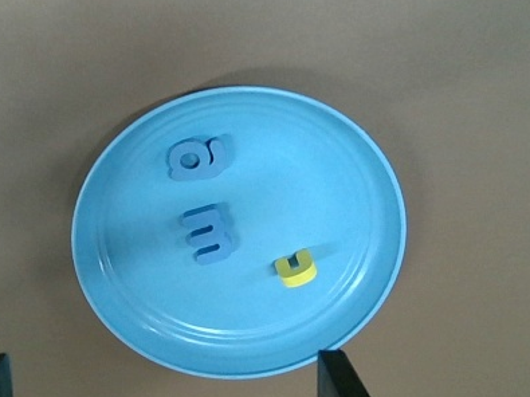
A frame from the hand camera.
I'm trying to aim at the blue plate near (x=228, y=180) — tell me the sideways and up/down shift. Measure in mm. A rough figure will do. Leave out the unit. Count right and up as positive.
[+30, +35]
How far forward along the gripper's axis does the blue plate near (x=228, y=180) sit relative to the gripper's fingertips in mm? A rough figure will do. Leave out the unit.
157
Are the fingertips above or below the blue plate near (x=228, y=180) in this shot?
below
